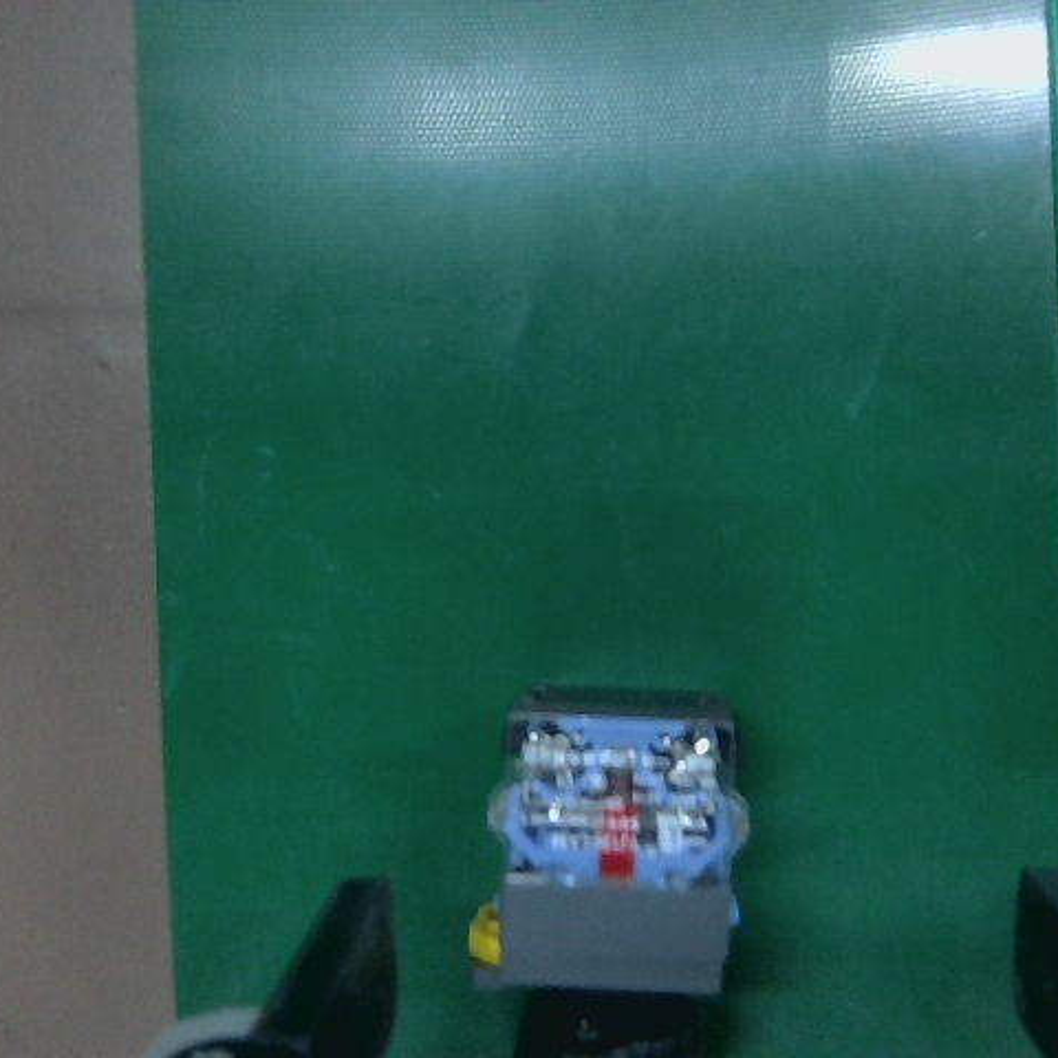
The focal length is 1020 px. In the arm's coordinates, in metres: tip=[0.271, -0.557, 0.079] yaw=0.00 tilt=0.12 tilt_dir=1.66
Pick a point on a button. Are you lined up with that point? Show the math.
Button: pixel (609, 849)
Going straight down, the gripper lands at: (701, 905)
Error right in the image: about -0.014 m
Error up in the image: about 0.014 m
Image right, in the arm's axes = (cos(yaw), sin(yaw)) = (cos(0.00), sin(0.00)) = (1.000, 0.000)
Image up, in the arm's axes = (-sin(yaw), cos(yaw)) = (0.000, 1.000)
Move = error right * image right + error up * image up = -0.014 * (1.000, 0.000) + 0.014 * (0.000, 1.000) = (-0.014, 0.014) m
Target = tip + move = (0.271, -0.557) + (-0.014, 0.014) = (0.257, -0.543) m
Distance to move = sqrt((-0.014)^2 + 0.014^2) = 0.01980 m
Lined up (within 0.02 m)? 0.01980 < 0.02, so yes
